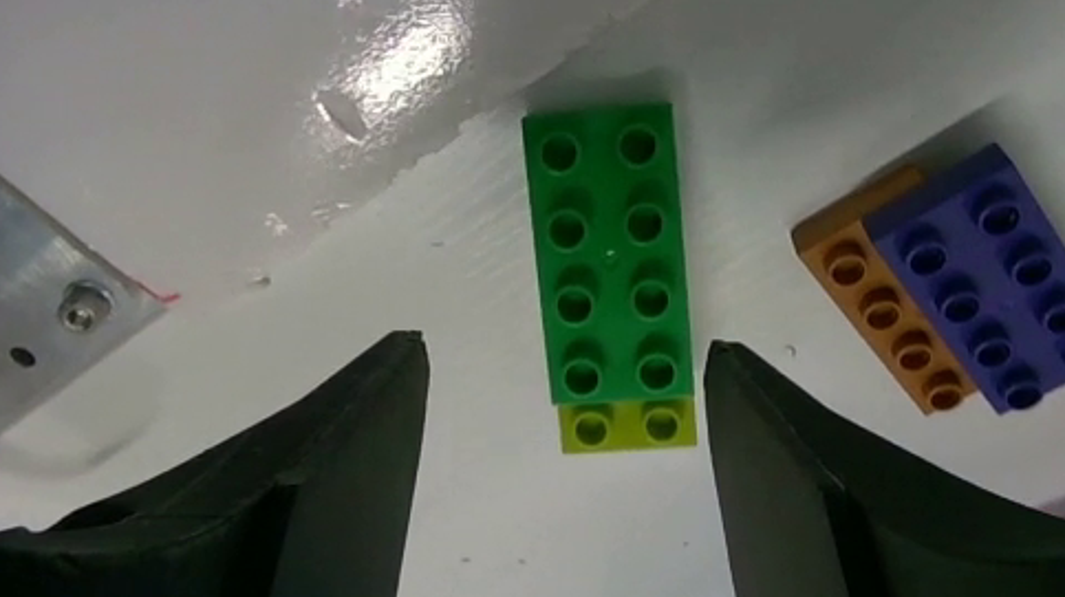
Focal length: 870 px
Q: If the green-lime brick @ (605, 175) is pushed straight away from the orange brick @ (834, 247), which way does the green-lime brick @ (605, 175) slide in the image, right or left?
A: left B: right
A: A
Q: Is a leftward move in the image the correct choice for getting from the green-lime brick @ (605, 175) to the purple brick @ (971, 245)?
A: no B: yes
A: A
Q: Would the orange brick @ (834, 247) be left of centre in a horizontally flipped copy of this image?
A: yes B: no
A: A
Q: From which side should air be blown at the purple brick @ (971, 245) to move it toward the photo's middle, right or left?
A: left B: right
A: B
